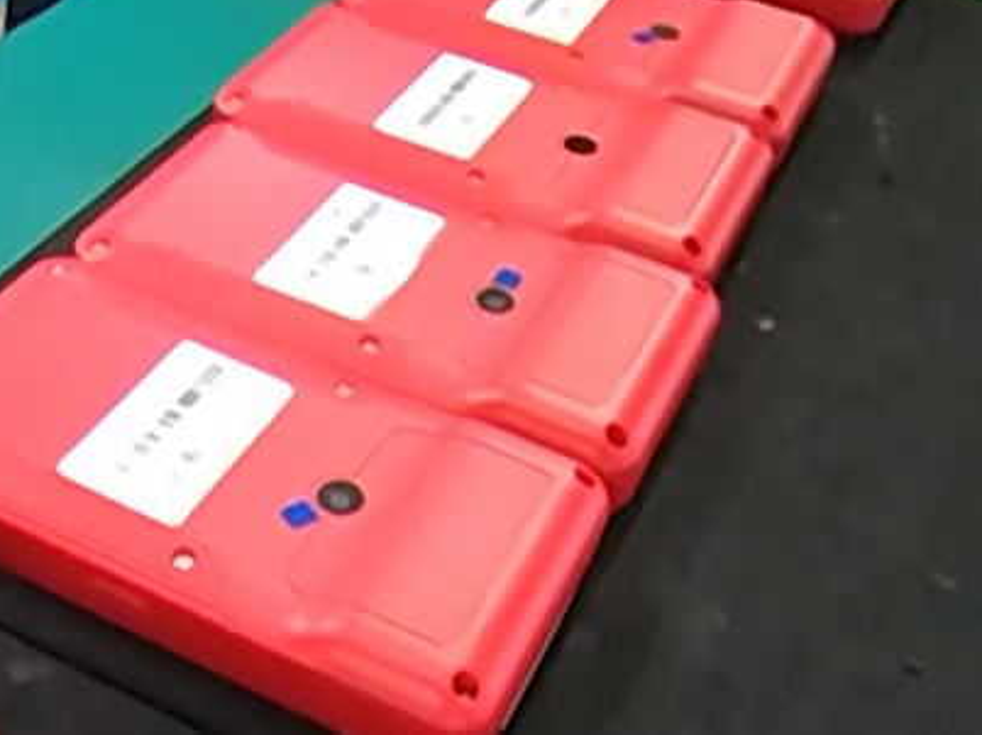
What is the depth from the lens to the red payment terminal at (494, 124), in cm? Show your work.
Opposite edges: (246, 67), (752, 212)
Actual size across the line of sight ~ 12.2 cm
Size in pixels = sqrt((752 - 246)**2 + (212 - 67)**2) = 526 px
Focal length ~ 1540 px
Depth = focal length * actual size / size in pixels = 1540 * 12.2 / 526 = 35.7 cm
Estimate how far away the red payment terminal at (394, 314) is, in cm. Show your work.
Opposite edges: (160, 168), (681, 401)
Actual size across the line of sight ~ 11.6 cm
Size in pixels = sqrt((681 - 160)**2 + (401 - 168)**2) = 571 px
Depth = focal length * actual size / size in pixels = 1540 * 11.6 / 571 = 31.3 cm
